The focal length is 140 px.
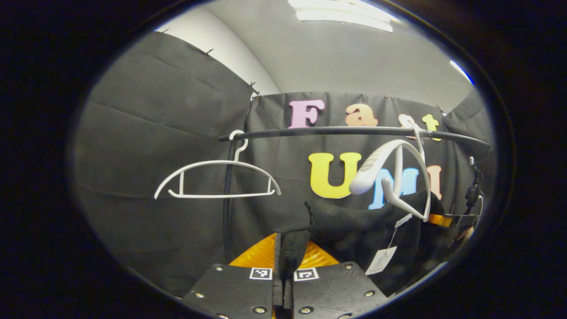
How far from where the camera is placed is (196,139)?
0.739 meters

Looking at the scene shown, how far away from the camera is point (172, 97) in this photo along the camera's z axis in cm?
53.8

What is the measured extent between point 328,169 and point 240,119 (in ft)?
2.746

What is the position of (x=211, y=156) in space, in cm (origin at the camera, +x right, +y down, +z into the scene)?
(-47.2, -4.4, 84.9)

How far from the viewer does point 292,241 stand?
102mm

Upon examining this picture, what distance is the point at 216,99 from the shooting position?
2.823 feet

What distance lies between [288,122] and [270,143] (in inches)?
9.83

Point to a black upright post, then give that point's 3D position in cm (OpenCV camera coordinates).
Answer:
(227,200), at (-16.0, 12.8, 37.5)

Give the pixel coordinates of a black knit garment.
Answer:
(354,221)

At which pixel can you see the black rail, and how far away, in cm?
[345, 130], 25.2 cm

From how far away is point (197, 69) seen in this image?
63.7 centimetres

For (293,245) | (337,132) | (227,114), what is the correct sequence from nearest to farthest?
(293,245) < (337,132) < (227,114)

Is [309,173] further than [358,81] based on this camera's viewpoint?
No

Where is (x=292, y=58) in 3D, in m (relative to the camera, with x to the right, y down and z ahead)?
(0.160, -1.968, 1.752)

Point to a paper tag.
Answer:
[381, 260]

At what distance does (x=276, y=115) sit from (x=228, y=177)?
95.0 centimetres

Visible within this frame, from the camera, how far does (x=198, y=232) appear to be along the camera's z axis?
711 millimetres

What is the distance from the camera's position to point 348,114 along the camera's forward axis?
3.121 feet

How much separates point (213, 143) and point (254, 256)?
92.3 cm

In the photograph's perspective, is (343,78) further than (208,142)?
Yes

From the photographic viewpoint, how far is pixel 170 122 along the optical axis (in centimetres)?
56.3
